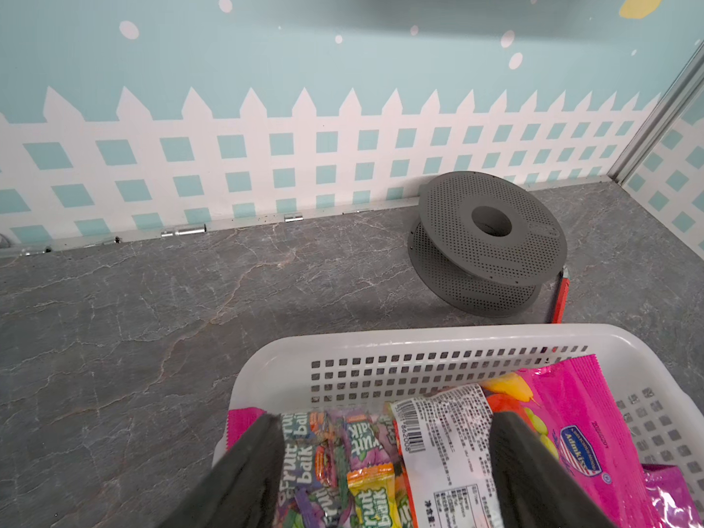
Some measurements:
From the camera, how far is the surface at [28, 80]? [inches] 12.9
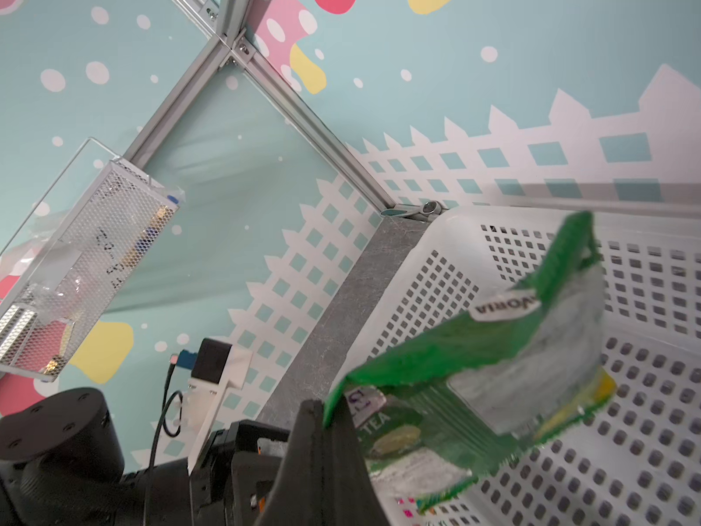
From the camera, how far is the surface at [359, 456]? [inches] 2.9
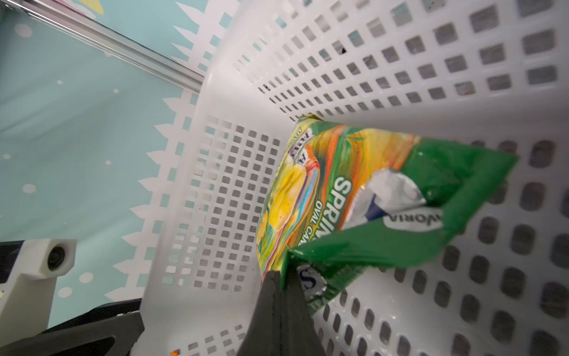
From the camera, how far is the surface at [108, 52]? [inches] 15.6
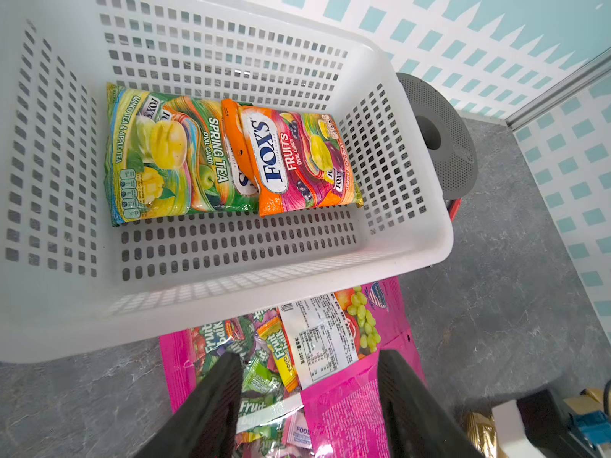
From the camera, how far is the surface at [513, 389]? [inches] 14.4
